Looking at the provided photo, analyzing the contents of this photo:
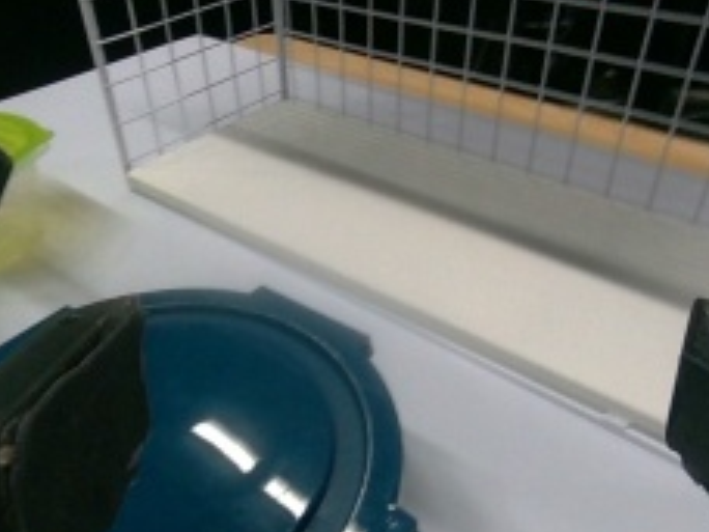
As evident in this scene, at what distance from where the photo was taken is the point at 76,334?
0.075m

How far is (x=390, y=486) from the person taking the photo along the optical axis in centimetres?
17.8

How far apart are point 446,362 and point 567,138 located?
0.254 metres

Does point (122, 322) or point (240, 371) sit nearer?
point (122, 322)

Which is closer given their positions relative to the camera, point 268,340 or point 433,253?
point 268,340

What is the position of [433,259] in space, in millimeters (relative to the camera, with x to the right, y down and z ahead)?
(42, -3, 359)

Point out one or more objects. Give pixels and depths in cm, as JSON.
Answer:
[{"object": "lid", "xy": [197, 477], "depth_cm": 18.1}]

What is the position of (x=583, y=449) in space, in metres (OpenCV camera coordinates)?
(0.093, 0.075, 0.273)

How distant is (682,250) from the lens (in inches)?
14.19

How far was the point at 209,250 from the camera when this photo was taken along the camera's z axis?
393mm

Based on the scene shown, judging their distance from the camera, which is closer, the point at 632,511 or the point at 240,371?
the point at 240,371

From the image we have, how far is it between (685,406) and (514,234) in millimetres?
292

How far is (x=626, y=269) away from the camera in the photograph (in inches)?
13.70

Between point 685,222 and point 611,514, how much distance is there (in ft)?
0.656

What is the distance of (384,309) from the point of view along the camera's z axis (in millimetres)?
342

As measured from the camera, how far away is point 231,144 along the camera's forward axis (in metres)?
0.477

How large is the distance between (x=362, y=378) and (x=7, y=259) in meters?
0.270

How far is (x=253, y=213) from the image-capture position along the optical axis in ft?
1.319
